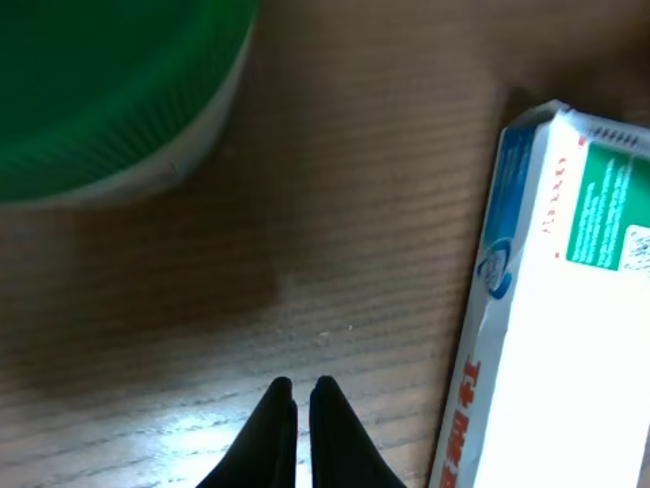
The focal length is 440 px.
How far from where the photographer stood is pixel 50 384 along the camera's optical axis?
10.7 cm

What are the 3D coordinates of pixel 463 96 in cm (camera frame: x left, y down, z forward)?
(-4.1, -4.4, 13.4)

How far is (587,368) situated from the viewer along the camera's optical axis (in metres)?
0.13

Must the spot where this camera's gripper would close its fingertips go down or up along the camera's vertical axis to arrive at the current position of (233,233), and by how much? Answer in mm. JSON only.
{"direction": "up", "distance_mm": 37}

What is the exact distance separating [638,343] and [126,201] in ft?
0.49

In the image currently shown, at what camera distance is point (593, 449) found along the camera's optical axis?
13.1cm

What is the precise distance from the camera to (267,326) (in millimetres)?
122

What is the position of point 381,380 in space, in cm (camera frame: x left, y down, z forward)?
(-1.7, 4.1, 13.3)

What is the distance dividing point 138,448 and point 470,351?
0.321 ft

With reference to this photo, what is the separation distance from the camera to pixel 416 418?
0.449ft

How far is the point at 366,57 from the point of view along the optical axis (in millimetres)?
124

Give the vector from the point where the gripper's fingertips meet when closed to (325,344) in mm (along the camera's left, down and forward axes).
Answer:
(-6, -5, 32)

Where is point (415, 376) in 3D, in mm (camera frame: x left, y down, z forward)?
(-27, 40, 136)

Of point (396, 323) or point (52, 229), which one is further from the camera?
point (396, 323)

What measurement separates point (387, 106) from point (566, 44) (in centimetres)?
6.5

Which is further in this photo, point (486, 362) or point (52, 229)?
point (486, 362)

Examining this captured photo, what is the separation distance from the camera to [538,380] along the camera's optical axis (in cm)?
12.5

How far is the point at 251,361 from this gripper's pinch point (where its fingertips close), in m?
0.03

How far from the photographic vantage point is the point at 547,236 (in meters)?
0.12

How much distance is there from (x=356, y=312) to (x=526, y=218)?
0.05 metres

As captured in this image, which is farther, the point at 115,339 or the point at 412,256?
the point at 412,256

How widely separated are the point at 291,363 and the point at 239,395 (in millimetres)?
17

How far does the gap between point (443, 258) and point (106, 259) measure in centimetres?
9.5

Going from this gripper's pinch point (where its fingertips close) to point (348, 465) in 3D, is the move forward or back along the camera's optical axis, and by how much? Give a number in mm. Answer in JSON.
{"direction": "back", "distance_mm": 36}

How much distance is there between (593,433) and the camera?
13.1cm
